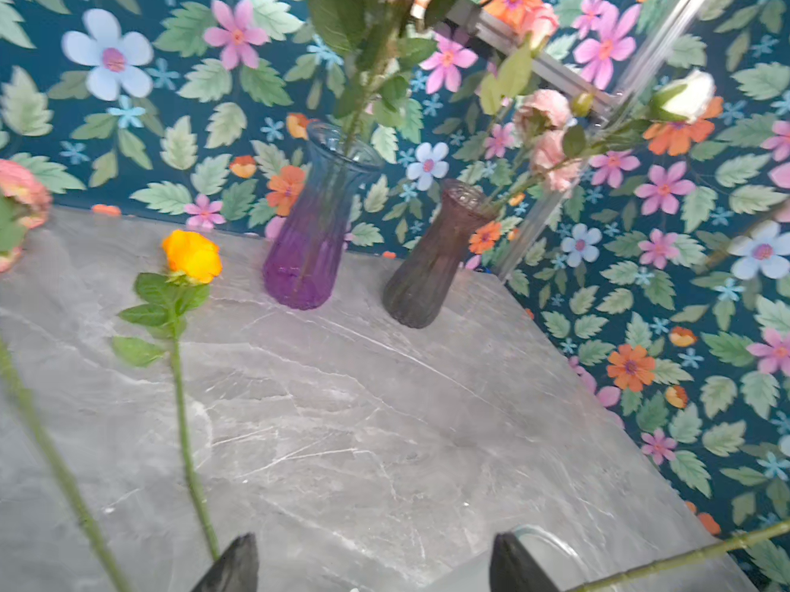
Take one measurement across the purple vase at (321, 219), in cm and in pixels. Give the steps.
Actual size ≈ 21.6 cm
Edge pixels: (293, 308), (343, 153)
Size in the image = √((343 − 293)² + (308 − 153)²) = 163 px
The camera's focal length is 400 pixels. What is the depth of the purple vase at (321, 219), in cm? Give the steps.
Distance = focal length × actual size / size in the image = 400 × 21.6 / 163 = 53.0 cm
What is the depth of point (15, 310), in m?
0.402
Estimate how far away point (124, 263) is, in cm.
50.7
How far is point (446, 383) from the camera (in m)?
0.614
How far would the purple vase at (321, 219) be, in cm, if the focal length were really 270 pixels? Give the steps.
Distance = focal length × actual size / size in the image = 270 × 21.6 / 163 = 35.8 cm
